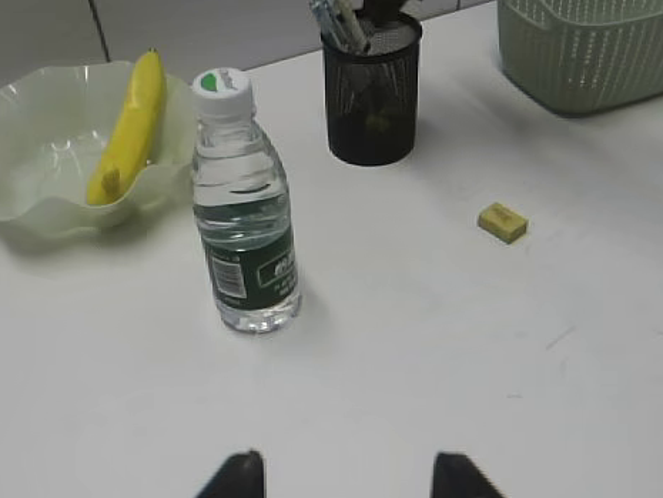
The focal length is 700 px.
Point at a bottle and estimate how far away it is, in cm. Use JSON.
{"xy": [241, 209], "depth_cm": 39.9}
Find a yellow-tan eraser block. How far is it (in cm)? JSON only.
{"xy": [498, 220], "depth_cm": 52.4}
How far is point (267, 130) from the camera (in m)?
0.647
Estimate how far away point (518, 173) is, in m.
0.583
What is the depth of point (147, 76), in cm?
59.5
